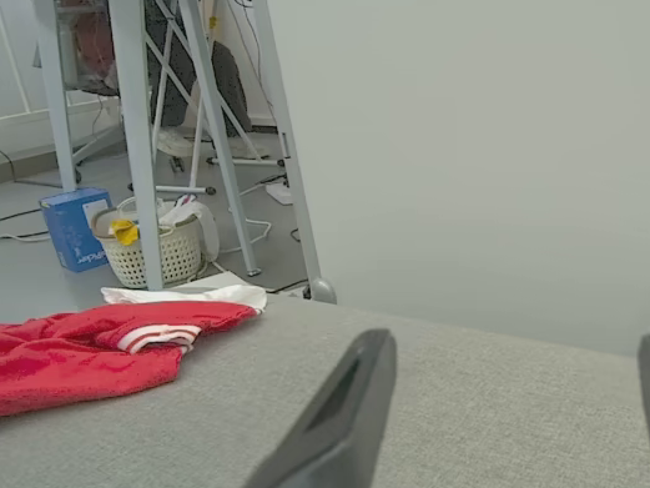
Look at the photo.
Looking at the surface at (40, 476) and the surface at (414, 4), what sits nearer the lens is the surface at (40, 476).
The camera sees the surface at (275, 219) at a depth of 191.3cm.
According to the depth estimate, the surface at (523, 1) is 54.4cm from the camera.
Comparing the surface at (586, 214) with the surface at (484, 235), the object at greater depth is the surface at (484, 235).
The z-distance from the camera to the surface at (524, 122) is 58.1cm.
